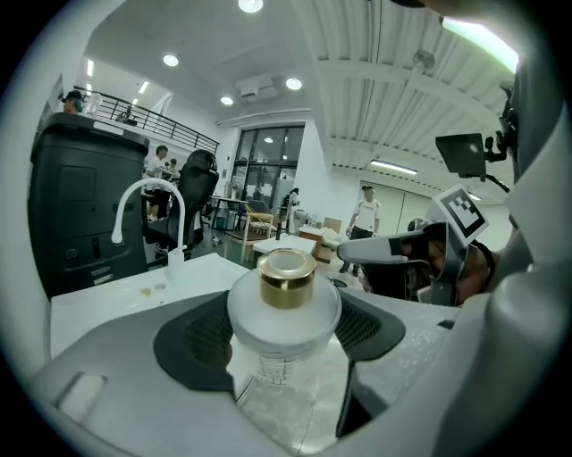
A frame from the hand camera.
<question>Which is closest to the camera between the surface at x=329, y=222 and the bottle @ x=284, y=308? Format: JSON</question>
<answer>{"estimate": "bottle @ x=284, y=308"}</answer>
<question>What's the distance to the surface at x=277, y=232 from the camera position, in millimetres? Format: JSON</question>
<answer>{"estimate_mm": 1299}</answer>
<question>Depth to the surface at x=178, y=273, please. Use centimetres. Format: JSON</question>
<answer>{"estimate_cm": 39.8}</answer>
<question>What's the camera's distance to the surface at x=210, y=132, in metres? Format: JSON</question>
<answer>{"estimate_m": 5.223}</answer>
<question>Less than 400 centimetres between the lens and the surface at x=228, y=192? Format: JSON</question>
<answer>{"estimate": false}</answer>
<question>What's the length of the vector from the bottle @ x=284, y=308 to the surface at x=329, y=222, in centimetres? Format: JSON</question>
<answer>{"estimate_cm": 488.7}</answer>
